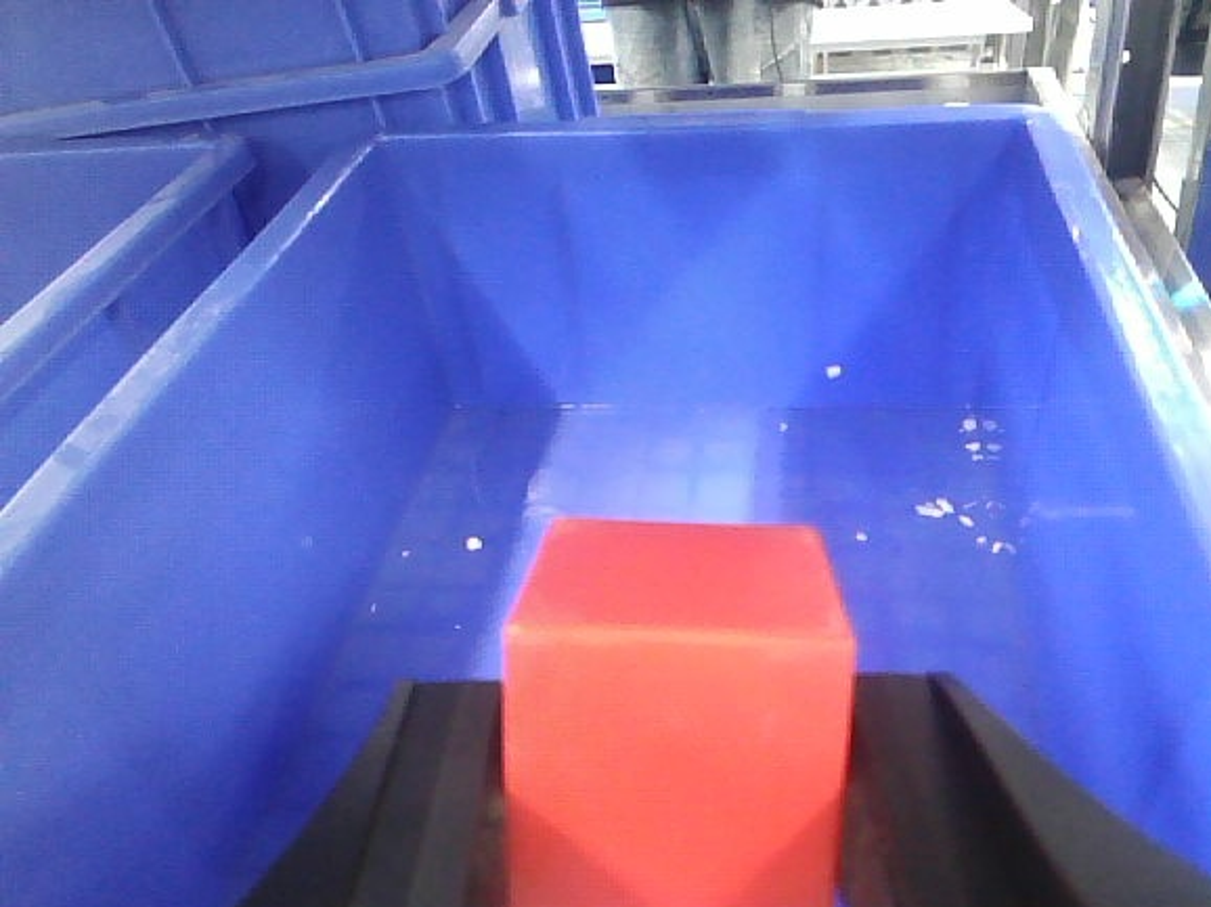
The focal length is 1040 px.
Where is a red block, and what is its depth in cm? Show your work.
Location: (679, 713)
Opposite edges: (503, 722), (848, 733)
Span in the image = sqrt((848 - 503)^2 + (733 - 722)^2) = 345 px
True span ≈ 3.5 cm
Distance = focal length * true span / span in the image = 1040 * 3.5 / 345 = 10.6 cm
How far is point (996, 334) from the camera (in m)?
0.53
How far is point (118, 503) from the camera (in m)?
0.33
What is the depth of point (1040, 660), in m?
0.43
